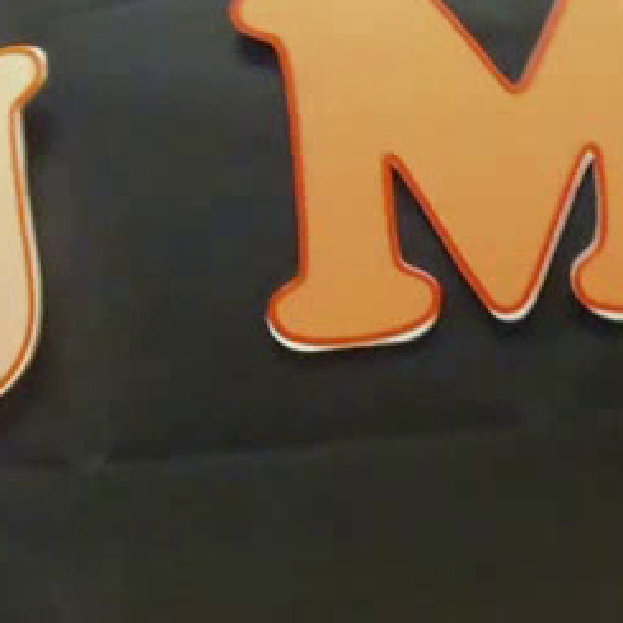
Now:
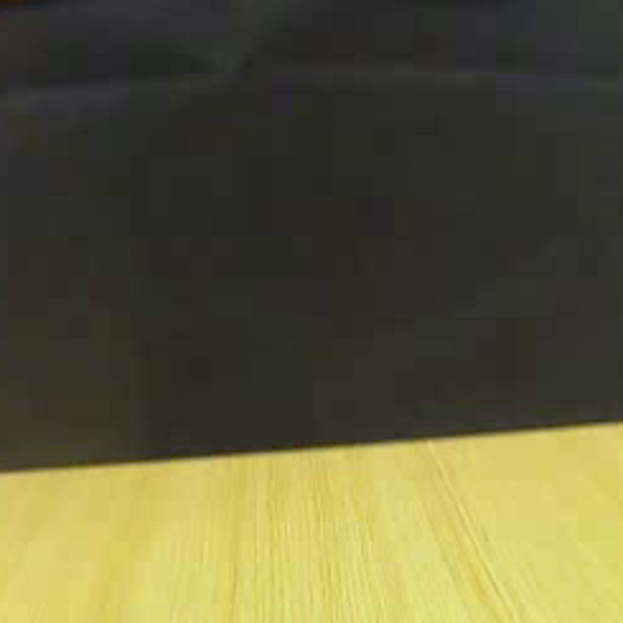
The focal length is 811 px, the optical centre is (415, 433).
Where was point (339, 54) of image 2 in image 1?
out of view
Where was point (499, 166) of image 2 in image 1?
out of view
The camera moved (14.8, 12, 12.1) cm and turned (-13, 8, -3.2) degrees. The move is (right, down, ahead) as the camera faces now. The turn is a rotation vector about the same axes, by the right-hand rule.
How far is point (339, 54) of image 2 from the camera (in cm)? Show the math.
In image 1: out of view, so can't triangulate
Depth by eye ≈ 49.1 cm
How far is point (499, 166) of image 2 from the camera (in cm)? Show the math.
In image 1: out of view, so can't triangulate
Depth by eye ≈ 56.0 cm
